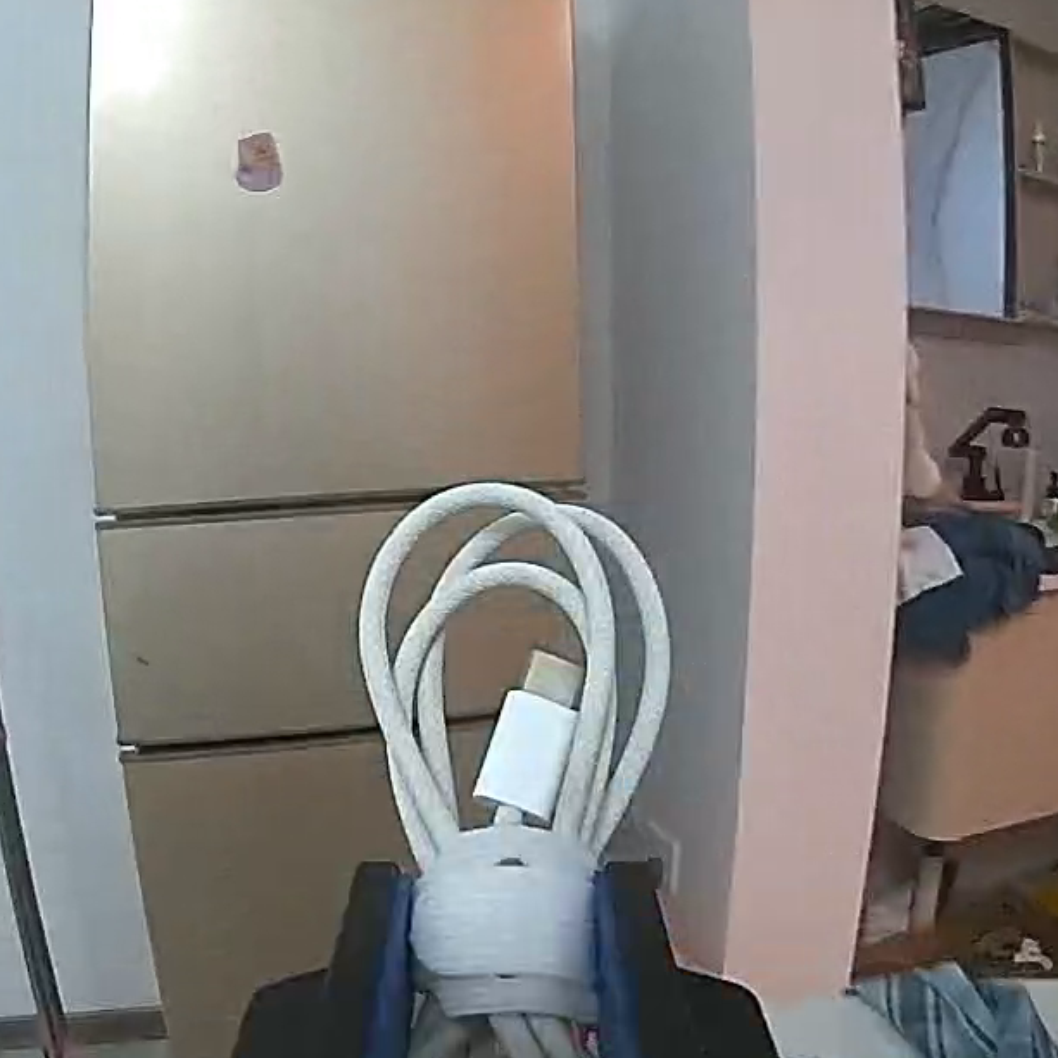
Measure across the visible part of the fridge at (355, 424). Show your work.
Physical size ≈ 50.8 cm
Edge pixels: (93, 429), (578, 420)
Size in pixels = sqrt((578 - 93)^2 + (429 - 420)^2) = 485 px
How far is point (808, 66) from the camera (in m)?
1.199
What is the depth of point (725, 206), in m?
1.293
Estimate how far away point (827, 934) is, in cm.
150.7
